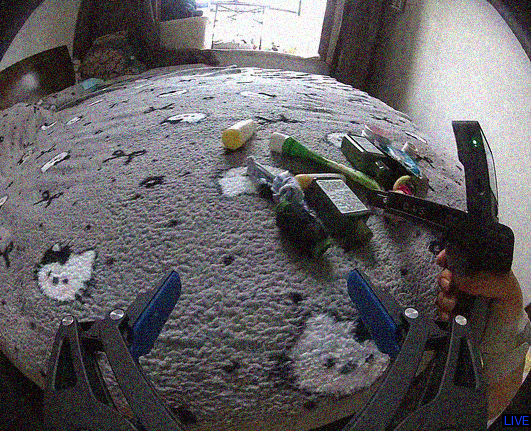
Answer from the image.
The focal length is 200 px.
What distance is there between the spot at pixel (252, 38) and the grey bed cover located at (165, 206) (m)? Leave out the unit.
2.228

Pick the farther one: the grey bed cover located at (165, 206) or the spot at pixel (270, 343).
grey bed cover located at (165, 206)

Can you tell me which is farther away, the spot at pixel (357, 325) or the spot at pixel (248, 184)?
spot at pixel (248, 184)

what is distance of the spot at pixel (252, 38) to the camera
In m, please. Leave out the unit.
1.522

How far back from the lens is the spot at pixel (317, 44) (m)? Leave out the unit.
1.270

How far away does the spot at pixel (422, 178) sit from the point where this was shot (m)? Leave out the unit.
0.206

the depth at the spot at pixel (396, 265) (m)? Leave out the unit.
0.158

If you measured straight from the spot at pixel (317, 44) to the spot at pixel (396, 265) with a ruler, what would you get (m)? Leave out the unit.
1.897

